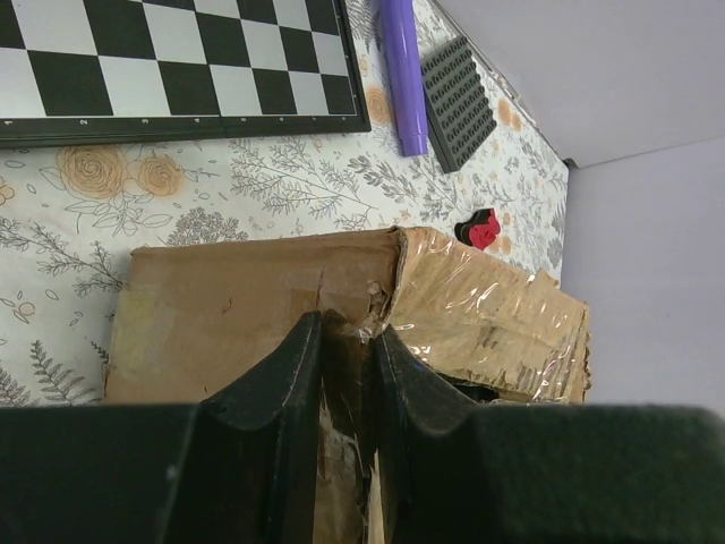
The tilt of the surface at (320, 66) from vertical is 89°.
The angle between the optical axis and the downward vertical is 46°.
